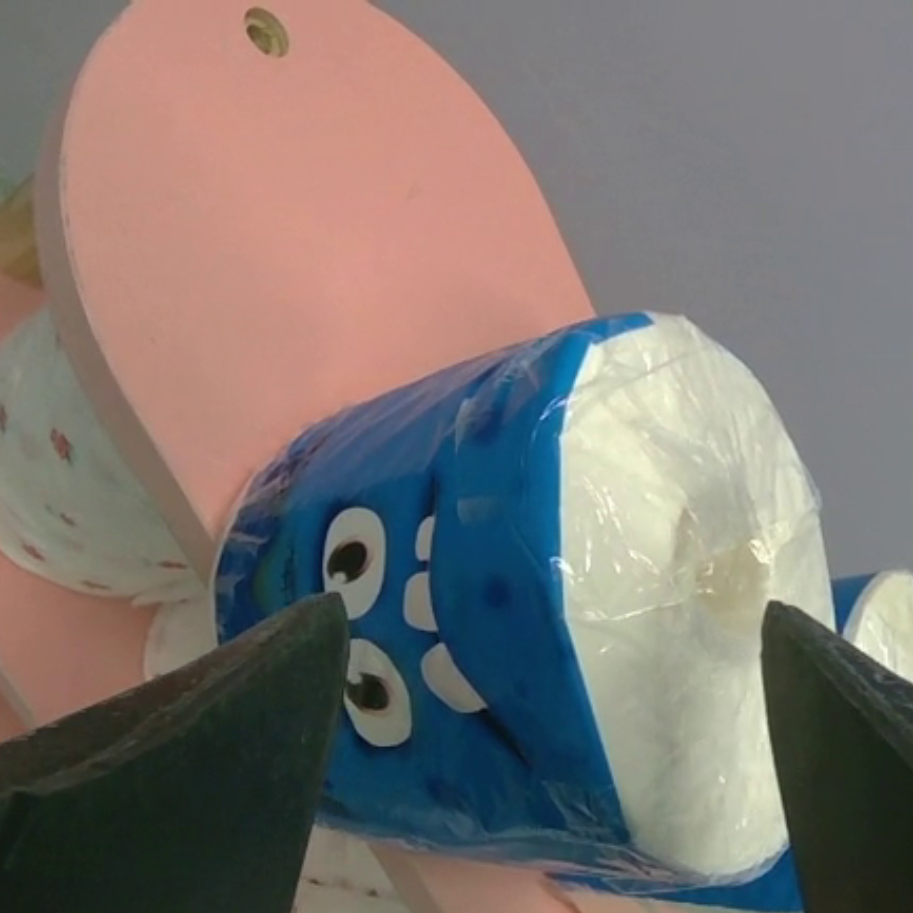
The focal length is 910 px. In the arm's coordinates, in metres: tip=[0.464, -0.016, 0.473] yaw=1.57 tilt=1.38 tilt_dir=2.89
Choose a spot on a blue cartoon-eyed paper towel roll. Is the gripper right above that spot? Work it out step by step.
Blue cartoon-eyed paper towel roll: at (545, 515)
Where the gripper would land: (552, 618)
Offset right in the image ~ -0.009 m
Offset up in the image ~ 0.014 m
Image right, in the arm's axes = (cos(yaw), sin(yaw)) = (cos(1.57), sin(1.57)) = (0.001, 1.000)
Image up, in the arm's axes = (-sin(yaw), cos(yaw)) = (-1.000, 0.001)
Move = offset right * image right + offset up * image up = -0.009 * (0.001, 1.000) + 0.014 * (-1.000, 0.001) = (-0.014, -0.009) m
New position = tip + move = (0.464, -0.016) + (-0.014, -0.009) = (0.450, -0.025) m
Distance to move = sqrt((-0.014)**2 + (-0.009)**2) = 0.017 m
Lined up (within 0.02 m)? 0.017 < 0.02, so yes
